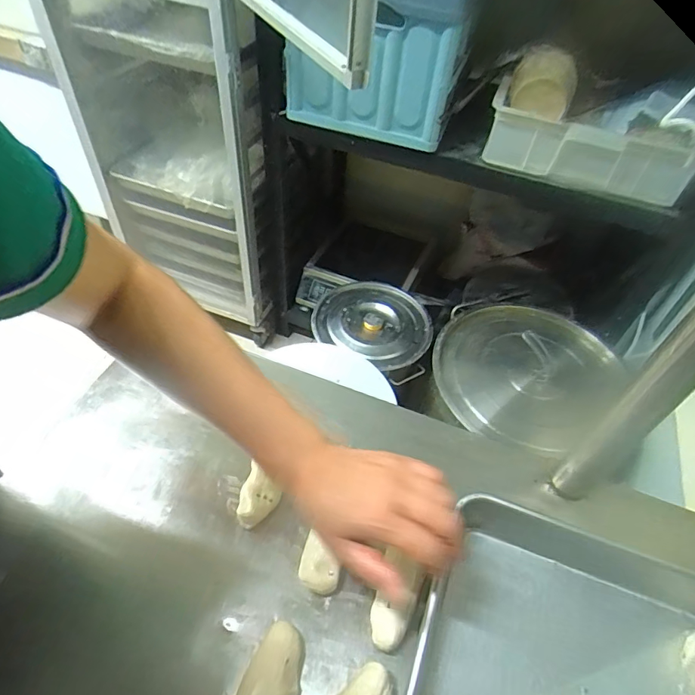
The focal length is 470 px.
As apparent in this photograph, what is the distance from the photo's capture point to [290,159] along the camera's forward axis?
1.523 m

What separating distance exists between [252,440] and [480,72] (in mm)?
1099

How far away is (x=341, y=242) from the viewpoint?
1.763 metres

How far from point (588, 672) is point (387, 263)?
1474 millimetres

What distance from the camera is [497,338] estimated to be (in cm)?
111.3

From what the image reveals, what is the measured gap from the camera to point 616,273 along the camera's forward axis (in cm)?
125.1

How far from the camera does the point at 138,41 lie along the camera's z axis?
101.0 cm

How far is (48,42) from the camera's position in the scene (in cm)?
108.2

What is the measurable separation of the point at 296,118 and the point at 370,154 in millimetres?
185

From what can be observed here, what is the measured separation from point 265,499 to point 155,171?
3.583 ft

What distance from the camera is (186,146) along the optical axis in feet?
3.765

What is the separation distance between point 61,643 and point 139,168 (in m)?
1.166

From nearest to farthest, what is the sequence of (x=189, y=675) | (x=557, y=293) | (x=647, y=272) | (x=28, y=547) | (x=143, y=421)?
(x=189, y=675), (x=28, y=547), (x=143, y=421), (x=647, y=272), (x=557, y=293)

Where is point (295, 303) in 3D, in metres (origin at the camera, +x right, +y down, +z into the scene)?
(-0.174, -0.149, 1.580)

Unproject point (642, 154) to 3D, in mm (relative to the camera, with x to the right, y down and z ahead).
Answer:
(549, -359, 865)

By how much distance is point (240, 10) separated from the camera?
2.984ft

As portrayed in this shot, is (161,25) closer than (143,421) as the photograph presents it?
No

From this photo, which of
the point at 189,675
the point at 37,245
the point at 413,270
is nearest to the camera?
the point at 37,245

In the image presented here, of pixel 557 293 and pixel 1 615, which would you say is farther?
pixel 557 293

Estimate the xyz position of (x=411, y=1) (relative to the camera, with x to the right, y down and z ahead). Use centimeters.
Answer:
(11.6, -62.7, 84.8)

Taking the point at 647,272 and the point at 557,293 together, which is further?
the point at 557,293

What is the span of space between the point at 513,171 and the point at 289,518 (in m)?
0.868

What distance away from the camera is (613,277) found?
4.148 ft
